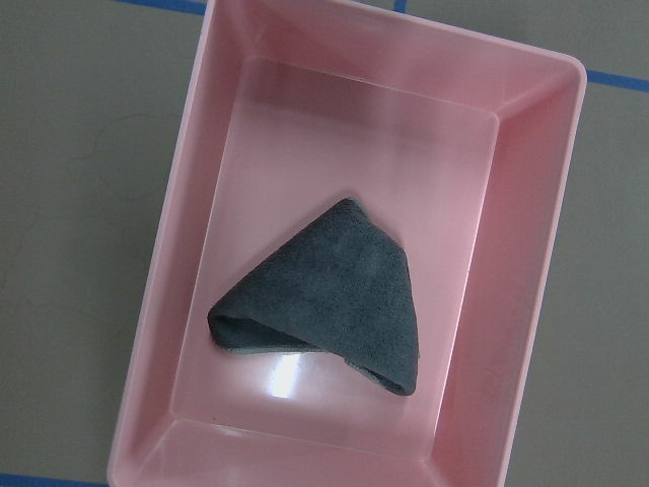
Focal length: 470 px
Ranking the folded dark cloth at pixel (x=335, y=294) and the spot at pixel (x=195, y=139) by distance from the camera, which comes out farther? -> folded dark cloth at pixel (x=335, y=294)
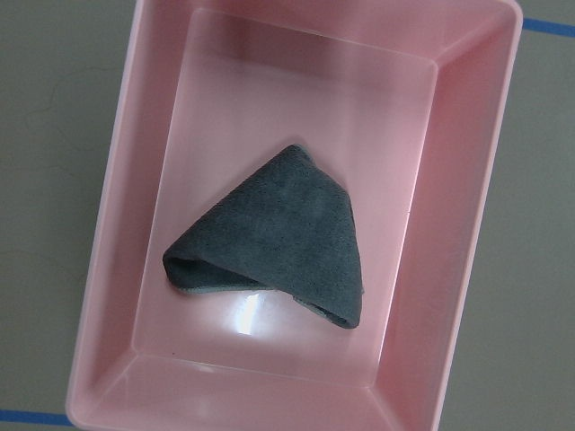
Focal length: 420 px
Ranking the dark grey cloth at pixel (x=278, y=233) and the pink bin at pixel (x=108, y=225) by distance from the camera, which comes out farther? -> dark grey cloth
